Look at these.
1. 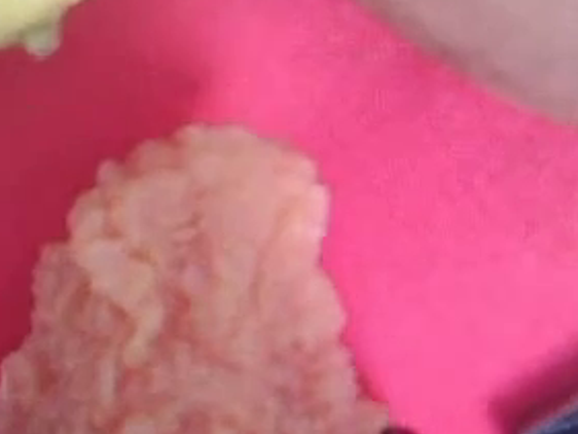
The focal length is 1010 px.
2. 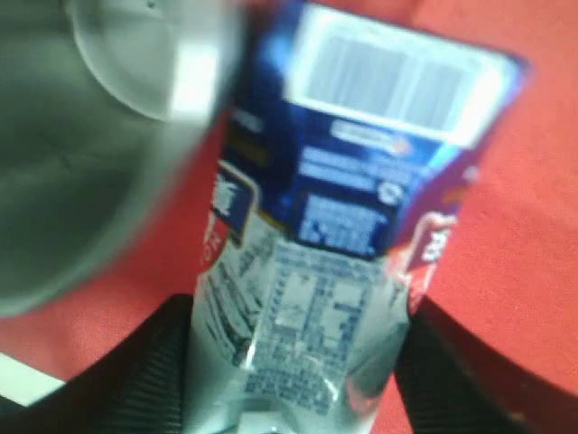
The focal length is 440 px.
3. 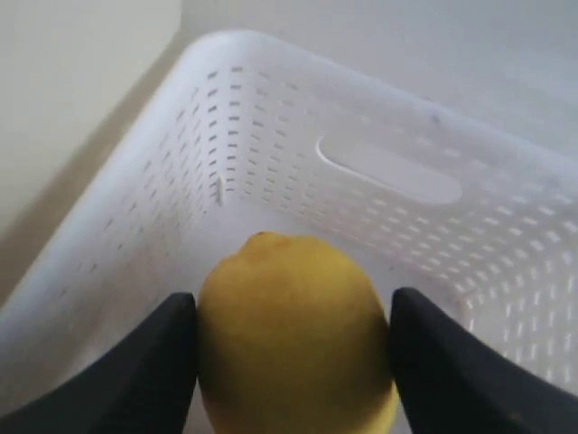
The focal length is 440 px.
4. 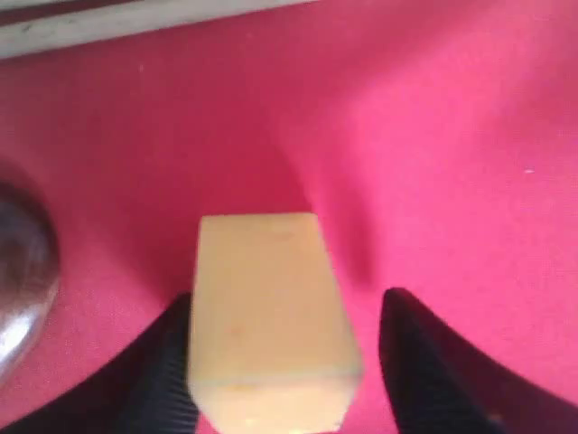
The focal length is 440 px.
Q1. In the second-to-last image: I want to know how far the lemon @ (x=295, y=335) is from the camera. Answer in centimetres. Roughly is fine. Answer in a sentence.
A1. It's roughly 10 centimeters from the lens.

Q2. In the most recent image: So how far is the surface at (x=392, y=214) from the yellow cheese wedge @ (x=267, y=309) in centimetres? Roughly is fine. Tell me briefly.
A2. Straight line: 5 centimeters.

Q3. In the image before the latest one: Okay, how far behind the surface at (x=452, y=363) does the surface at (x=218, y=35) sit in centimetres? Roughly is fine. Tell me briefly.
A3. Just about 5 centimeters.

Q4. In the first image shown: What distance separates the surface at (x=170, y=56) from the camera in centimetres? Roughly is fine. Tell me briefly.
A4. 12 centimeters, roughly.

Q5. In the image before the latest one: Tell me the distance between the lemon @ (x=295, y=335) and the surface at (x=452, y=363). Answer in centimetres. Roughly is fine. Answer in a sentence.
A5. It comes to 4 centimeters.

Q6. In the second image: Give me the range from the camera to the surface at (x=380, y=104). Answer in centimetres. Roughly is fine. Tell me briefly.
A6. Around 7 centimeters.

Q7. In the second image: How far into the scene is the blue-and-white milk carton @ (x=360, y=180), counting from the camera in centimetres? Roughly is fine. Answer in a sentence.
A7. The depth is 8 centimeters.

